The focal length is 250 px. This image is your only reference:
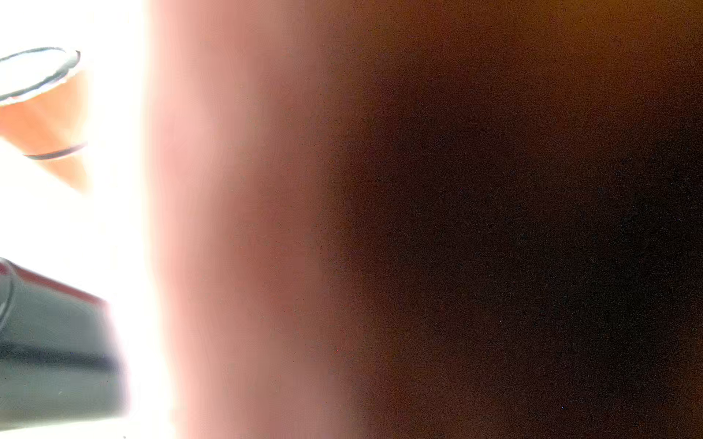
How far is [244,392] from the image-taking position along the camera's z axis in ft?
0.162

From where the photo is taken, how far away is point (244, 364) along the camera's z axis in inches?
1.93

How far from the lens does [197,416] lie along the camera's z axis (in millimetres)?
52

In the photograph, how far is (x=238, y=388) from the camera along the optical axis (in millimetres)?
50

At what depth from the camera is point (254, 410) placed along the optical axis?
4.9cm

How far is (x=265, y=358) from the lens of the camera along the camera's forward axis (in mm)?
48
